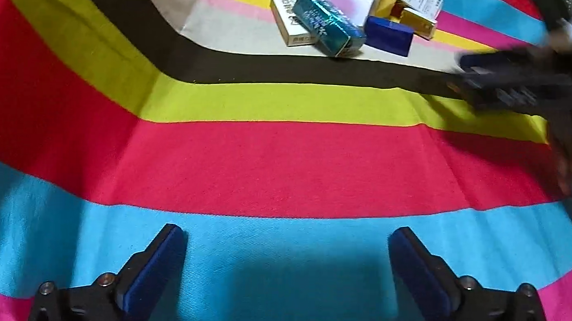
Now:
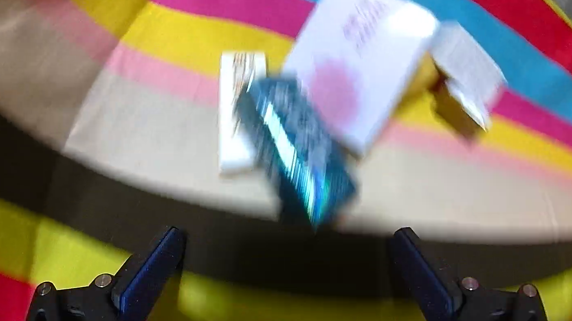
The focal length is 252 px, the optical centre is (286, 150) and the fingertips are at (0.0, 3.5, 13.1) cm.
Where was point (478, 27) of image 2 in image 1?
out of view
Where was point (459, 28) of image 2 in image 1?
out of view
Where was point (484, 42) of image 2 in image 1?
out of view
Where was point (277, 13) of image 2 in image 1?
out of view
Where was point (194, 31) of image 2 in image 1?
out of view
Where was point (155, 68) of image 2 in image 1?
[230, 3]
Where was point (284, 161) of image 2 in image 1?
[327, 15]
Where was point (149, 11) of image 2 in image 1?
out of view
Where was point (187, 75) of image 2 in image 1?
[250, 7]
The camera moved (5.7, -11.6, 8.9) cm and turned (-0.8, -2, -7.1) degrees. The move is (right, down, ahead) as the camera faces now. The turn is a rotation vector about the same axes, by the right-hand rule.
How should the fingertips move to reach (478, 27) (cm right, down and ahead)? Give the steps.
Match in image 1: out of view, so can't triangulate
Estimated depth ≈ 16.8 cm
Right of the camera ≈ 18.7 cm
Down from the camera ≈ -11.9 cm
Offset = (right, down, depth) - fingertips = (18.7, -11.9, 16.8) - (0.0, 3.5, 13.1) = (18.7, -15.4, 3.7) cm
Between the fingers? no
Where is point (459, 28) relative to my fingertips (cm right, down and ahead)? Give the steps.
Match in image 1: out of view, so can't triangulate
Estimated depth ≈ 14.3 cm
Right of the camera ≈ 13.4 cm
Down from the camera ≈ -9.5 cm
Offset = (right, down, depth) - fingertips = (13.4, -9.5, 14.3) - (0.0, 3.5, 13.1) = (13.4, -13.0, 1.2) cm
Between the fingers? no
